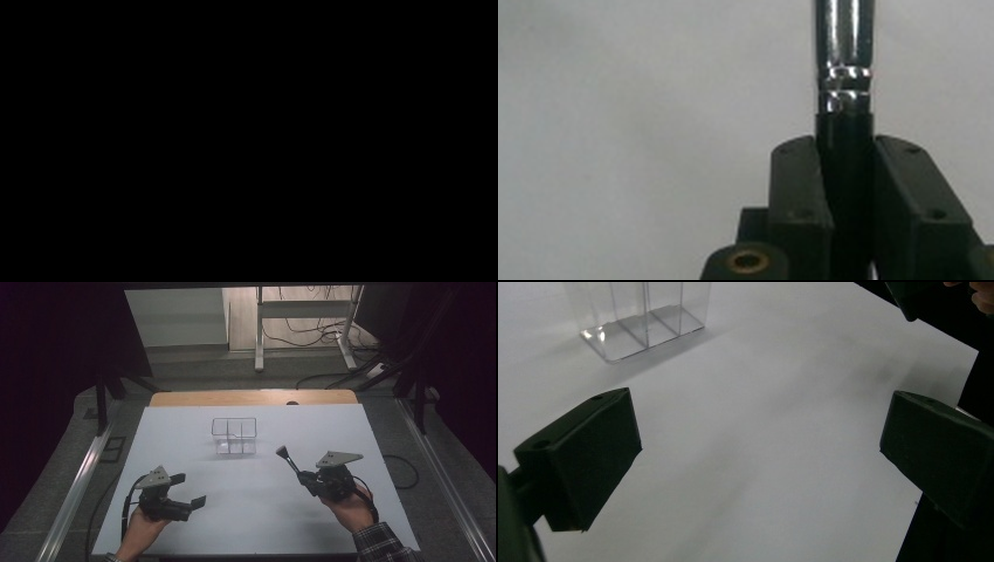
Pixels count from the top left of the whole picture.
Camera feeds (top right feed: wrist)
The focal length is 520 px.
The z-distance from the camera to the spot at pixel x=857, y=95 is 10 centimeters.
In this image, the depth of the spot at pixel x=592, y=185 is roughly 24 centimeters.
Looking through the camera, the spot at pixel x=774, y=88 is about 25 centimeters away.
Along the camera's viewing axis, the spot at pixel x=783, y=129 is 24 centimeters out.
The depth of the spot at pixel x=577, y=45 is 29 centimeters.
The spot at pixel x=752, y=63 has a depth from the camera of 27 centimeters.
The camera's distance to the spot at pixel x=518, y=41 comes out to 30 centimeters.
